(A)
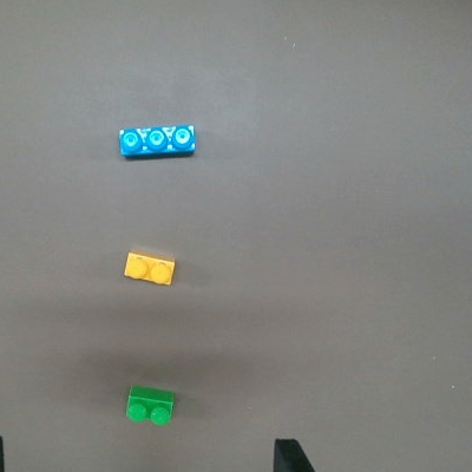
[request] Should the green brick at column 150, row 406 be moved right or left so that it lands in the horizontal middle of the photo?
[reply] right
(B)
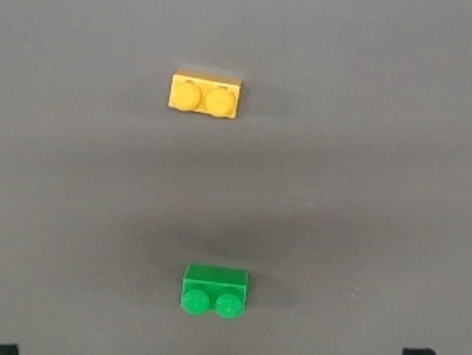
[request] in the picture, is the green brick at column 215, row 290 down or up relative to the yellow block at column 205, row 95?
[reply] down
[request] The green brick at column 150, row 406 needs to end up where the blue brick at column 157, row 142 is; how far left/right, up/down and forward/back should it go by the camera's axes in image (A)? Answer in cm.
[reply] 1.2 cm to the right, 34.7 cm up, 6.7 cm back
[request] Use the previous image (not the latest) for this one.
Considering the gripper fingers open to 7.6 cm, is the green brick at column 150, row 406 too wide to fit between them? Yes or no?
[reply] no
